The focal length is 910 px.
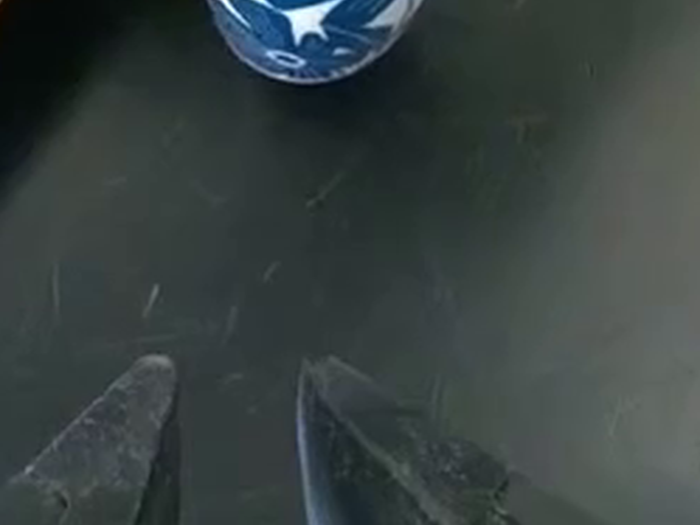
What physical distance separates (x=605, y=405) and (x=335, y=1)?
0.467 feet

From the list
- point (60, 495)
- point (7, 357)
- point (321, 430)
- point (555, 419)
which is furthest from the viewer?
point (7, 357)

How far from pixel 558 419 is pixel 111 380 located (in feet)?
0.476

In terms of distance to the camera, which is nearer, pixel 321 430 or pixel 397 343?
pixel 321 430

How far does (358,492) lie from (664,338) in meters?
0.227

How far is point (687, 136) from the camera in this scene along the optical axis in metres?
0.304

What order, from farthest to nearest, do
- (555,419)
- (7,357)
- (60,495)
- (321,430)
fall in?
(7,357), (555,419), (321,430), (60,495)

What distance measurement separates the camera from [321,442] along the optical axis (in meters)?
0.093

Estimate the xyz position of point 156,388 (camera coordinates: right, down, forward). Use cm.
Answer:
(-2.0, 1.3, 9.3)

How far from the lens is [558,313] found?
29.7 centimetres

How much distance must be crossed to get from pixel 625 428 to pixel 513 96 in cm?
10.9

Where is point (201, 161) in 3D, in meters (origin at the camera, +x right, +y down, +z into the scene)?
(-0.054, -0.037, 0.326)

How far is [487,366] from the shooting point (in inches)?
11.64

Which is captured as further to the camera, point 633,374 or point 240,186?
point 240,186

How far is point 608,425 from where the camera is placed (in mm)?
288

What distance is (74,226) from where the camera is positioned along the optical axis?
32.7cm

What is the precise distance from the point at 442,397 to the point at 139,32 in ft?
0.578

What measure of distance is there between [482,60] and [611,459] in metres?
0.133

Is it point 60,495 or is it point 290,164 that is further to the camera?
point 290,164

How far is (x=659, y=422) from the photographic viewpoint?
0.286m

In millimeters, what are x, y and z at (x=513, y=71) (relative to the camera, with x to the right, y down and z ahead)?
(52, -63, 317)

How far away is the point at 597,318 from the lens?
29.5cm

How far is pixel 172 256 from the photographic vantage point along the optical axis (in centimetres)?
31.9
